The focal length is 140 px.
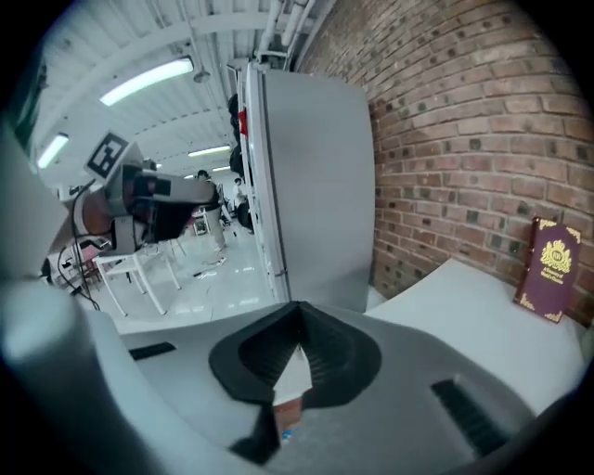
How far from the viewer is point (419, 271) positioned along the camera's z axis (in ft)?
1.67

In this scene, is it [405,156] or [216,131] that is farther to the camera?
[216,131]

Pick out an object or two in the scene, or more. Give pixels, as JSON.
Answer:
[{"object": "book", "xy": [547, 270]}]

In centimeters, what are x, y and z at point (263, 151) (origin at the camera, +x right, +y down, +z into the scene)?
(-11.8, -27.2, 42.9)

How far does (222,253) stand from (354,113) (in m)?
2.95

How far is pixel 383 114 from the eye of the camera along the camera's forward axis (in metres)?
0.50

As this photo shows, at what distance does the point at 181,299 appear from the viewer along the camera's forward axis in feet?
4.43

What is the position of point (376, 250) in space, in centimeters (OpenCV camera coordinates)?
(47.1, 11.6, 77.0)

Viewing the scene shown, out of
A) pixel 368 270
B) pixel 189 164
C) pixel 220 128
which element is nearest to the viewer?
pixel 368 270

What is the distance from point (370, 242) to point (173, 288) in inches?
97.06

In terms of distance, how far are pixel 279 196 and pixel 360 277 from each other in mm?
629

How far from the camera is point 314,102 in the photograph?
43.4cm

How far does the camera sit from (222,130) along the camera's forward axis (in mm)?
2857

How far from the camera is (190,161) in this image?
142.34 inches

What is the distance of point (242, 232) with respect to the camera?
3.96 m

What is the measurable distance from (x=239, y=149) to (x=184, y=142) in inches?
148.43

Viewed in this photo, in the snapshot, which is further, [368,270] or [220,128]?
[220,128]

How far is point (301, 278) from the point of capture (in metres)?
0.61
